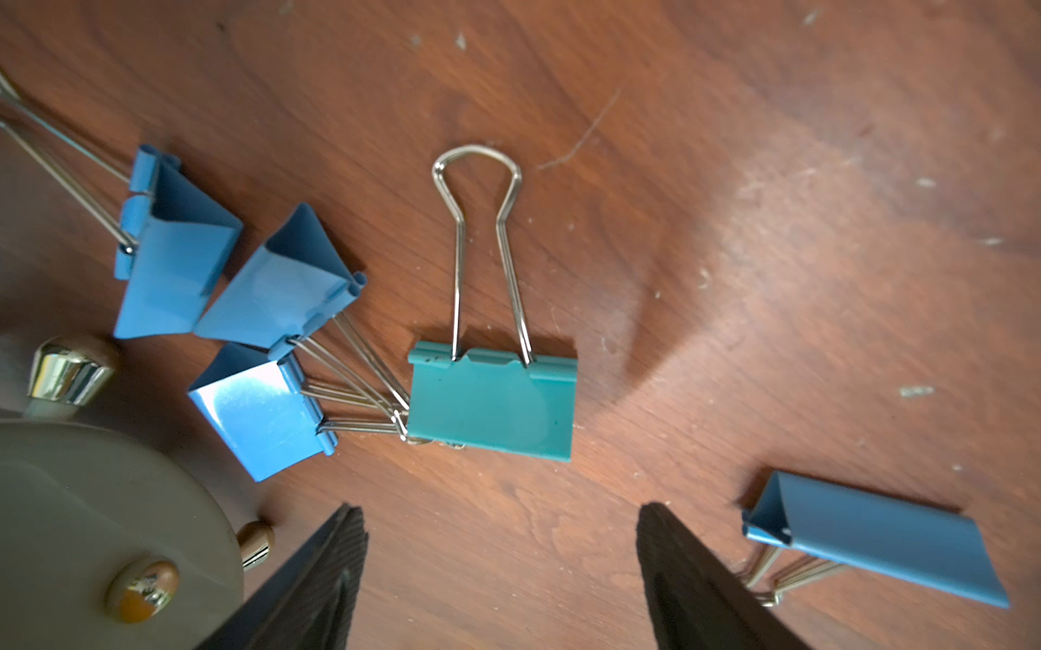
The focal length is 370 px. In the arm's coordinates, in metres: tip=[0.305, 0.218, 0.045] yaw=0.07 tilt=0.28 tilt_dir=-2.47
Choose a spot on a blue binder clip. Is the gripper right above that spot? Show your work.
Blue binder clip: pixel (186, 231)
Spot straight below the gripper: (533, 410)
Gap right in the image: about -0.091 m
Gap up in the image: about 0.059 m
Image right, in the arm's axes = (cos(yaw), sin(yaw)) = (cos(0.07), sin(0.07)) = (0.998, 0.070)
Image up, in the arm's axes = (-sin(yaw), cos(yaw)) = (-0.070, 0.998)
Move = gap right * image right + gap up * image up = -0.091 * (0.998, 0.070) + 0.059 * (-0.070, 0.998) = (-0.095, 0.053) m
Target = tip + move = (0.305, 0.218) + (-0.095, 0.053) = (0.210, 0.271) m
Length of the move = sqrt((-0.095)^2 + 0.053^2) = 0.109 m
Lined up (within 0.02 m)? 0.109 >= 0.02, so no
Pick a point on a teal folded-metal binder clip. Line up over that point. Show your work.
Teal folded-metal binder clip: pixel (489, 398)
Spot straight below the gripper: (533, 410)
Gap right in the image: about -0.012 m
Gap up in the image: about 0.016 m
Image right, in the arm's axes = (cos(yaw), sin(yaw)) = (cos(0.07), sin(0.07)) = (0.998, 0.070)
Image up, in the arm's axes = (-sin(yaw), cos(yaw)) = (-0.070, 0.998)
Move = gap right * image right + gap up * image up = -0.012 * (0.998, 0.070) + 0.016 * (-0.070, 0.998) = (-0.013, 0.015) m
Target = tip + move = (0.305, 0.218) + (-0.013, 0.015) = (0.292, 0.233) m
Length of the move = sqrt((-0.013)^2 + 0.015^2) = 0.01985 m
Lined up before moving (within 0.02 m)? 0.01985 < 0.02, so yes
